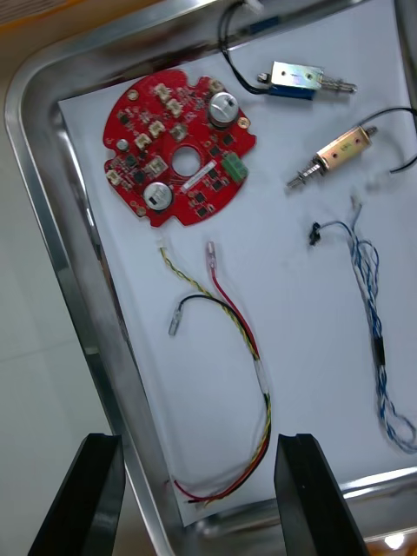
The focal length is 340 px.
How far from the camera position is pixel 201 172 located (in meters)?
0.213

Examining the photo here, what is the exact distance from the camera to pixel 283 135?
21.3cm

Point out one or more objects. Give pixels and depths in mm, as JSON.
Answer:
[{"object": "metal tray", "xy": [47, 226], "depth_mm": 194}]

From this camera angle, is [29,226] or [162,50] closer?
[162,50]

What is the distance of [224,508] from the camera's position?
239 mm

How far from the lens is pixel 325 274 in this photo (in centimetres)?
22.0

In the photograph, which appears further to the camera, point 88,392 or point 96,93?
point 88,392

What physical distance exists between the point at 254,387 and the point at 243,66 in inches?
8.06

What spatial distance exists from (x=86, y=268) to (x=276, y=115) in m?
0.151

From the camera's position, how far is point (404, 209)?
0.214m

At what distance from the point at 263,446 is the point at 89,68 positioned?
268 mm

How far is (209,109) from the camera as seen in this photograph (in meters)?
0.200

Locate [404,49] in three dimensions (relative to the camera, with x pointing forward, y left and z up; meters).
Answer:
(0.203, -0.121, 0.137)

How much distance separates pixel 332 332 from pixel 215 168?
12.9 centimetres

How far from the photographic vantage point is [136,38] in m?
0.195

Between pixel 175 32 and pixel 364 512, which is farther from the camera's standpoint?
pixel 364 512

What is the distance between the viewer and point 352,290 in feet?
0.723

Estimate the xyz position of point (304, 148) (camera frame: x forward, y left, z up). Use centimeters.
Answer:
(21.3, -6.5, 8.0)
